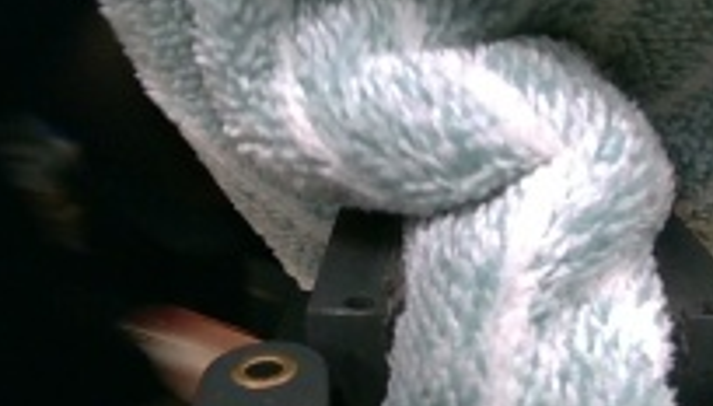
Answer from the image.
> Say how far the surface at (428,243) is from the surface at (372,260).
1 cm
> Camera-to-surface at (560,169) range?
7 cm
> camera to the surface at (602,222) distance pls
7 cm
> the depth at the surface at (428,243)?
8 cm
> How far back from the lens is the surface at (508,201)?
7 cm
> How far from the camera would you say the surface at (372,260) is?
8 cm
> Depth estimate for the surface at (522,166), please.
7 cm
